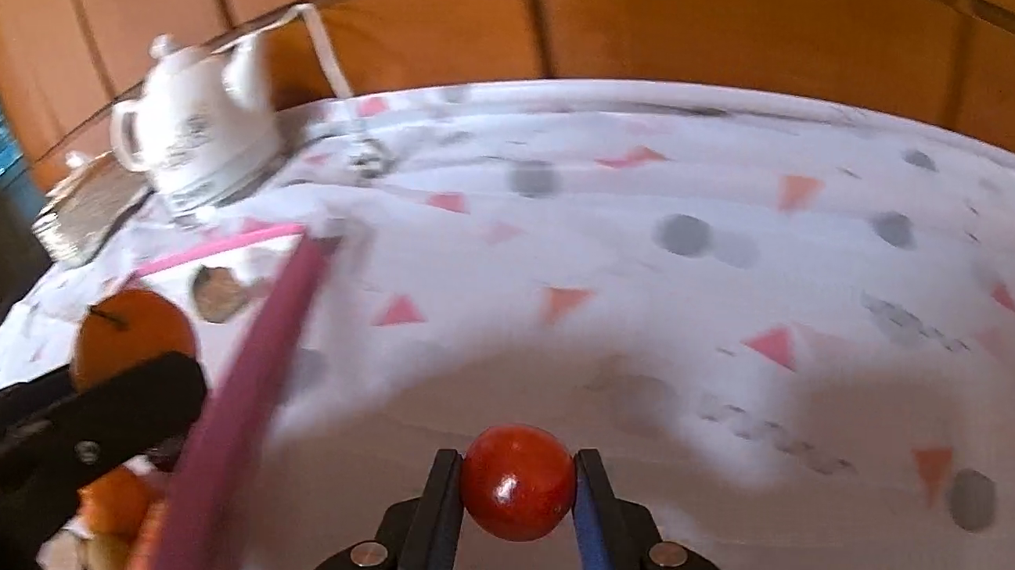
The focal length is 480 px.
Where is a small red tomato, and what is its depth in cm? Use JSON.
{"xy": [516, 471], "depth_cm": 10.6}
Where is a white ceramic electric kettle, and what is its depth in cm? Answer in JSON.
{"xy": [203, 132], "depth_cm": 34.6}
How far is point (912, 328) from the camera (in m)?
0.184
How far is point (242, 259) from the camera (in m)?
0.279
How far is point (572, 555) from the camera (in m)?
0.147
